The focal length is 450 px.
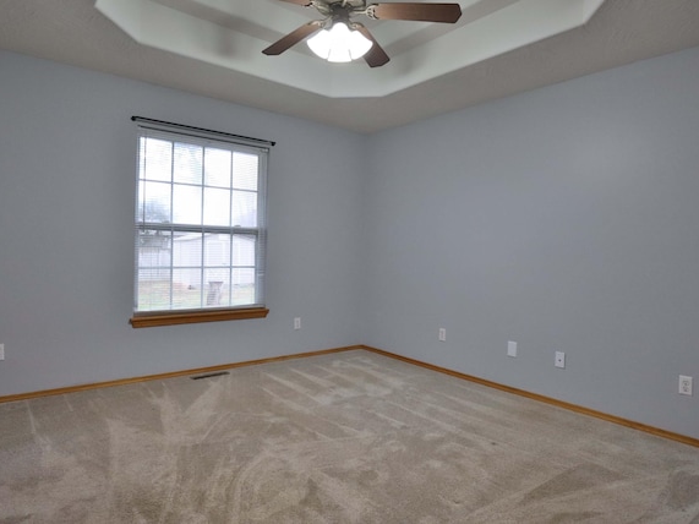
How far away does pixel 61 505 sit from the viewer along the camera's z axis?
1.87m

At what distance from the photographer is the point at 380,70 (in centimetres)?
369

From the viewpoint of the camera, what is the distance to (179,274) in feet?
12.1

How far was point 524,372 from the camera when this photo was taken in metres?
3.48

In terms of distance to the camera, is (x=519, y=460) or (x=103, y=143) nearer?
(x=519, y=460)

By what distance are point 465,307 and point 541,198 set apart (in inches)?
43.8

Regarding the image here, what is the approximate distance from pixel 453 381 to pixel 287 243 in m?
2.00

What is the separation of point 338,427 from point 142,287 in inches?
76.4

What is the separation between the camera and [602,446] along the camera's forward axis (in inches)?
102

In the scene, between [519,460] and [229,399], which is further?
[229,399]

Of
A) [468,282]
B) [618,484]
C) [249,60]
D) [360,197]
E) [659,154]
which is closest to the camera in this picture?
[618,484]

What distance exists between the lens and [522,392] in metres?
3.47

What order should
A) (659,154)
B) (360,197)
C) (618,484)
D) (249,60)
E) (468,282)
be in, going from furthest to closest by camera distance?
1. (360,197)
2. (468,282)
3. (249,60)
4. (659,154)
5. (618,484)

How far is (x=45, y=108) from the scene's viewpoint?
10.3ft

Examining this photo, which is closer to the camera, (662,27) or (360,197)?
(662,27)

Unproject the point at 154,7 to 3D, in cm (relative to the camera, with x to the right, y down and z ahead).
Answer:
(-126, -164, 289)

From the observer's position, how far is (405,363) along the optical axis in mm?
4389

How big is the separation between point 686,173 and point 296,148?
312 centimetres

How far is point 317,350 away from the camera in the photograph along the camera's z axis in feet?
15.2

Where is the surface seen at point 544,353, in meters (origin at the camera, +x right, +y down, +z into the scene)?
(1.46, 0.68, 3.37)

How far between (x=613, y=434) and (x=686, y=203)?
1.46 metres

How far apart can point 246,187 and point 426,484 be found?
2.93 metres

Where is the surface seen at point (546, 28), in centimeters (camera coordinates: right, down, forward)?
(115, -136, 263)
